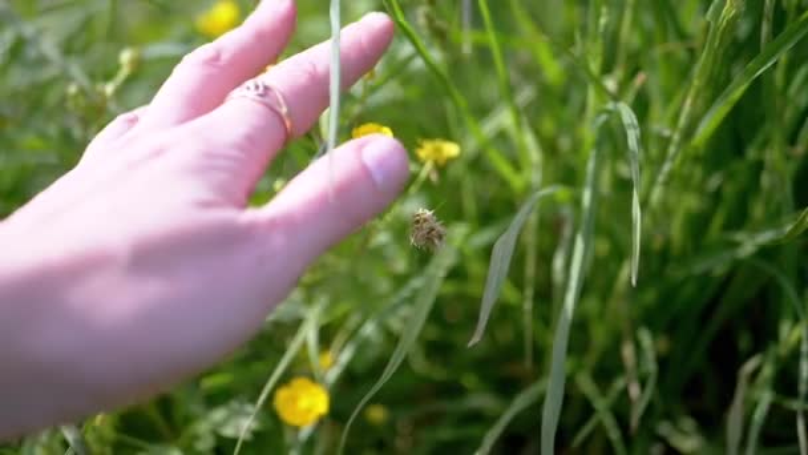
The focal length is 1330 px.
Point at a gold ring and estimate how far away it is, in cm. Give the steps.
Pixel: (266, 100)
Edge pixels: (242, 84), (291, 120)
Size in pixels = sqrt((291 - 242)**2 + (120 - 84)**2) = 61 px
True size ~ 2.0 cm
Distance from the camera = focal length * true size / size in pixels = 1330 * 2.0 / 61 = 43.6 cm
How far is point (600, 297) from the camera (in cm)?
58.4
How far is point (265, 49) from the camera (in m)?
0.466
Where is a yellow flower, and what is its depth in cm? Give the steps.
Pixel: (301, 402)
Edge pixels: (274, 405), (327, 398)
Size in pixels = sqrt((327 - 274)**2 + (405 - 398)**2) = 53 px
True size ~ 2.1 cm
Distance from the camera = focal length * true size / size in pixels = 1330 * 2.1 / 53 = 52.7 cm
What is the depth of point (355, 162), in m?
0.396
